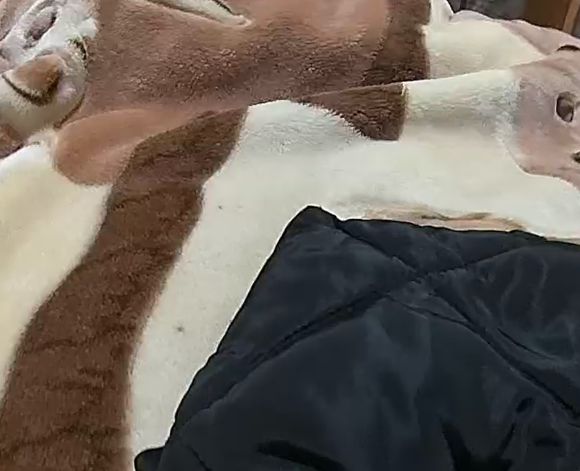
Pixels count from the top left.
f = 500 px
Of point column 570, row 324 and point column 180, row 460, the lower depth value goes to point column 180, row 460.
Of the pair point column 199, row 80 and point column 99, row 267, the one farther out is point column 199, row 80.
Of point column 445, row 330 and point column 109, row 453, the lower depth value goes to point column 445, row 330.
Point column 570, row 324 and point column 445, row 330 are 4.5 cm apart.
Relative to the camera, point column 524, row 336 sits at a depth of 13.5 cm.
